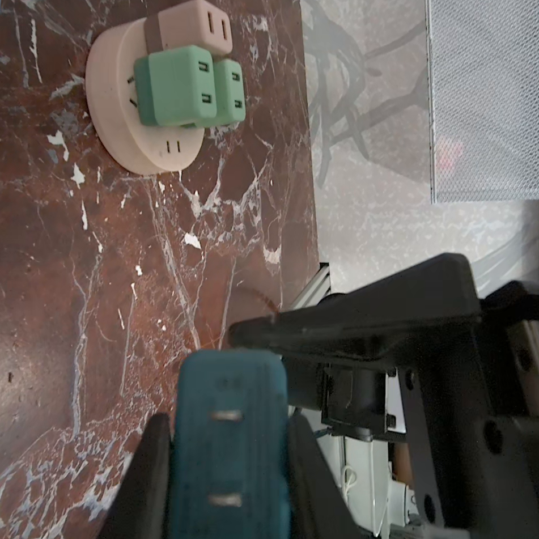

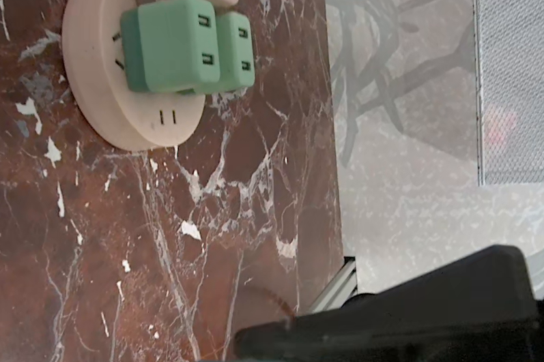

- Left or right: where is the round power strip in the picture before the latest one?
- left
